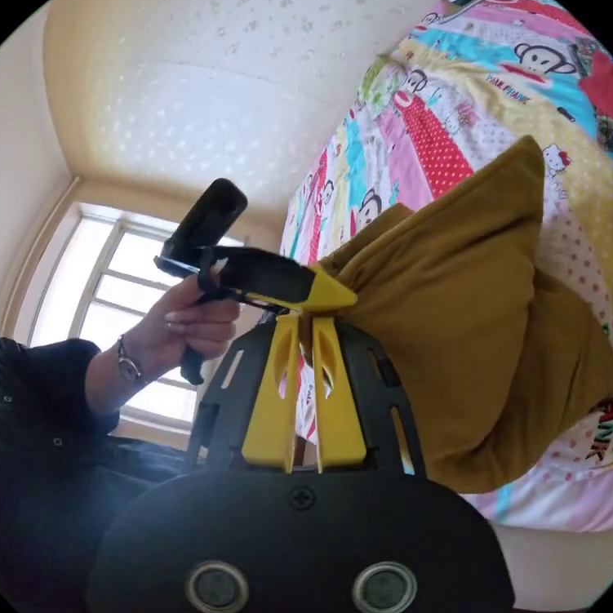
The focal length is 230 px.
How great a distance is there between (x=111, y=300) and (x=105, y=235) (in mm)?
683

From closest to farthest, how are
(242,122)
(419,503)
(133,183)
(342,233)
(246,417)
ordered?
(419,503)
(246,417)
(342,233)
(242,122)
(133,183)

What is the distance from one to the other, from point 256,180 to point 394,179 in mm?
1379

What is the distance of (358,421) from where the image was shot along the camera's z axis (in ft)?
0.21

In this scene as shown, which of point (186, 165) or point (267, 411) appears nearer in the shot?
point (267, 411)

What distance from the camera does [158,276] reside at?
1723mm

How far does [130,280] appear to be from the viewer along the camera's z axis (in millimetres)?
1585

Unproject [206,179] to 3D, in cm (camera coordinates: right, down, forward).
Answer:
(-78.8, -102.5, 157.4)

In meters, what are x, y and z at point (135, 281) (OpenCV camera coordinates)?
(-1.451, -0.237, 1.604)

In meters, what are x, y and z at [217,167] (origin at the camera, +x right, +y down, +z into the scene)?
(-0.657, -1.050, 1.462)

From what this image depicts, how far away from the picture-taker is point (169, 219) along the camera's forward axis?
1.67 metres

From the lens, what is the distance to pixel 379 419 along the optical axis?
2.57 inches

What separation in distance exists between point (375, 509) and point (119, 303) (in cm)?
214.6

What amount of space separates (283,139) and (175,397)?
6.448ft

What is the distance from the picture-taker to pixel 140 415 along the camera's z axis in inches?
50.98

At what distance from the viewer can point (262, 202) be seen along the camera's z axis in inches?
70.53

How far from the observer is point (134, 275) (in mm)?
1624

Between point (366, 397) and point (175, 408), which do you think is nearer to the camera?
point (366, 397)

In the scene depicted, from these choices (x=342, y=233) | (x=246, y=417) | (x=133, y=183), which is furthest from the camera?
(x=133, y=183)

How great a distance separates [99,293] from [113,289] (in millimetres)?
129

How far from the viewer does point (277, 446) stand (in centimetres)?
5.8

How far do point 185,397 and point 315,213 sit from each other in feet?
5.13

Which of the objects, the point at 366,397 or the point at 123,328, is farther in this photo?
the point at 123,328
